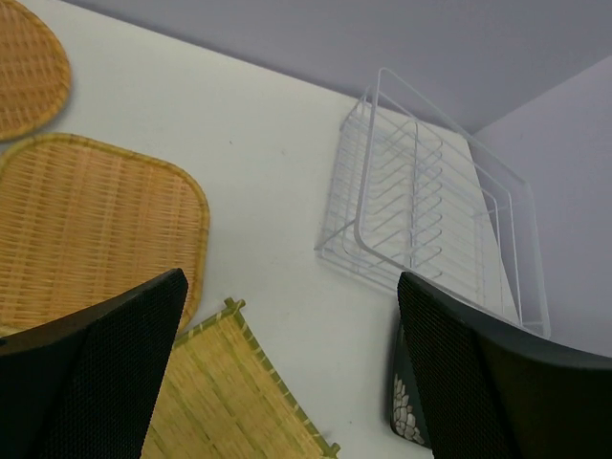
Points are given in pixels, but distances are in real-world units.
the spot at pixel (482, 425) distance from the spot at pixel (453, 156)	81.8 cm
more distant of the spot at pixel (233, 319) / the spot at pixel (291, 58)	The spot at pixel (291, 58)
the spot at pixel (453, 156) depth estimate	81.5 cm
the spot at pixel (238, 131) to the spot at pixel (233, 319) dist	25.4 cm
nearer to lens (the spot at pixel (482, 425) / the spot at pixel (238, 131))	The spot at pixel (482, 425)
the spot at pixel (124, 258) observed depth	37.4 cm
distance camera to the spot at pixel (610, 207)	67.7 cm
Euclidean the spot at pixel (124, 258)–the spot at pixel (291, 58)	39.7 cm
